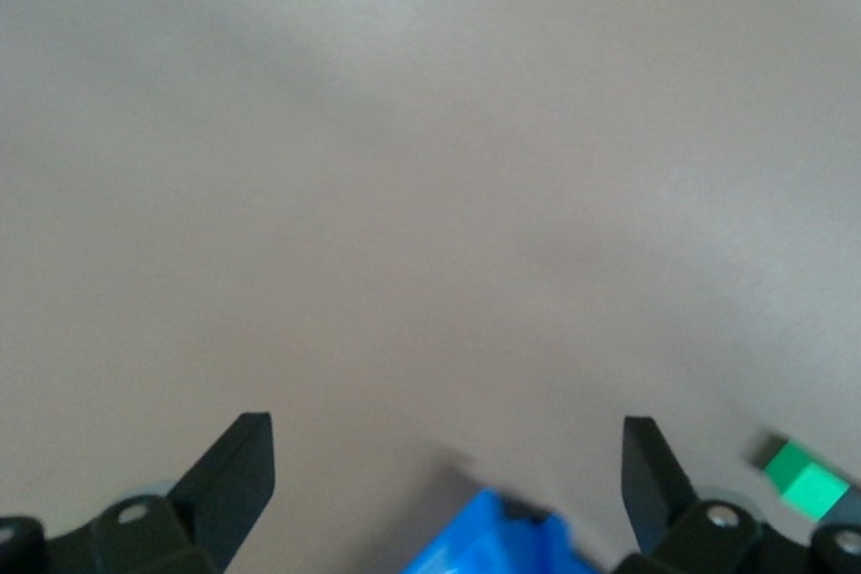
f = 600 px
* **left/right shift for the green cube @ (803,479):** Right by 24 cm
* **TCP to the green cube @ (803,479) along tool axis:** 26 cm
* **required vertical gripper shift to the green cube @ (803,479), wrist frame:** Down by 15 cm
